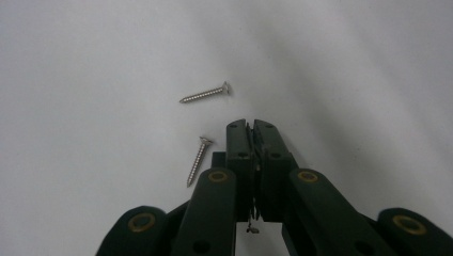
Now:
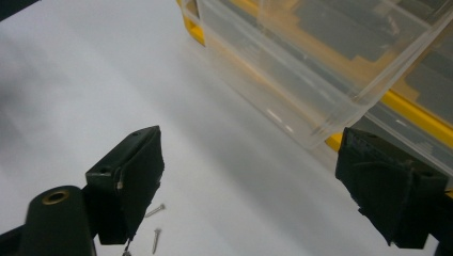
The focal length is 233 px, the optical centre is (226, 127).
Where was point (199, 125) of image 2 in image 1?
out of view
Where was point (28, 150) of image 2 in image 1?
out of view
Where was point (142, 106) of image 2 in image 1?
out of view
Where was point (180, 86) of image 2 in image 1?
out of view
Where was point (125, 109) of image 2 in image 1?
out of view
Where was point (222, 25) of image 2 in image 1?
out of view
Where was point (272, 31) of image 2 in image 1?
out of view
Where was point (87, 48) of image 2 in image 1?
out of view
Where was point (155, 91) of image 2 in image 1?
out of view
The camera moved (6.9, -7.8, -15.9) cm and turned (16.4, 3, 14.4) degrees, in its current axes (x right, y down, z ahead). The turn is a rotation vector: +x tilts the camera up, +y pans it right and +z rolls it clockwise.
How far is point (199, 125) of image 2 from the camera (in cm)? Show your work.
Same point in image 1: out of view, so can't triangulate
Depth by eye ≈ 31.4 cm
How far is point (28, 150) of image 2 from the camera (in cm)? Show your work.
Same point in image 1: out of view, so can't triangulate
Depth by eye ≈ 30.4 cm
